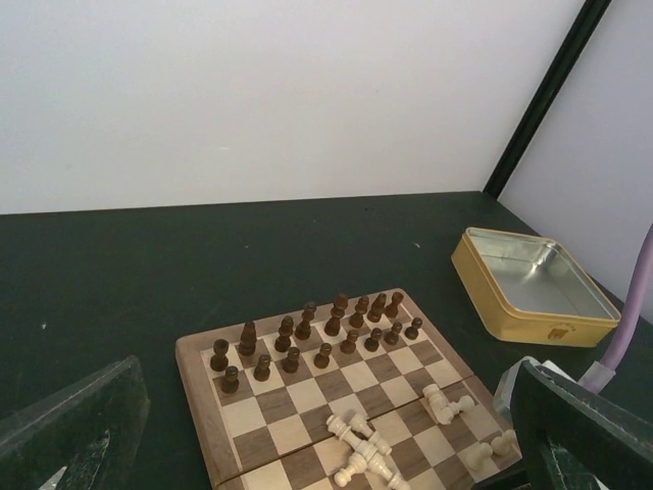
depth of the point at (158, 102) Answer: Around 52.4 centimeters
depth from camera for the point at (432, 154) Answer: Around 80.4 centimeters
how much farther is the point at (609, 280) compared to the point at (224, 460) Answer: Around 43.0 centimeters
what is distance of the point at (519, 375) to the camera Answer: Around 9.2 centimeters
